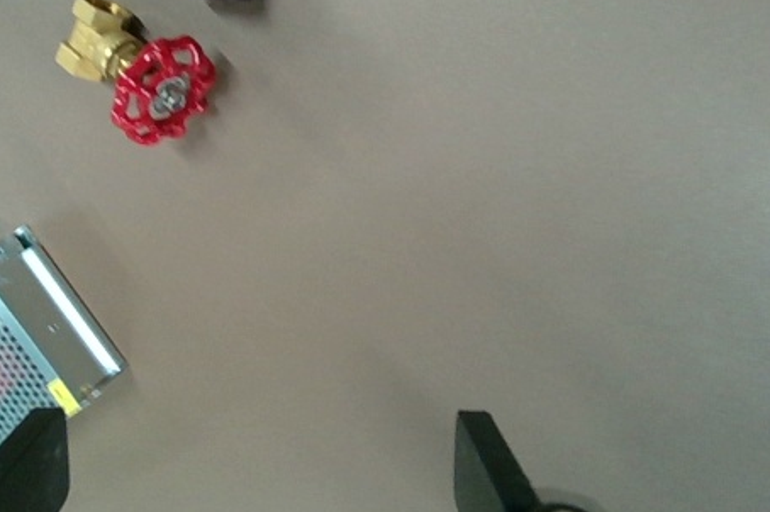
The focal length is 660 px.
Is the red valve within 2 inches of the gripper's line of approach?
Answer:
Nope
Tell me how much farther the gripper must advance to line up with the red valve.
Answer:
Approx. 4.7 inches
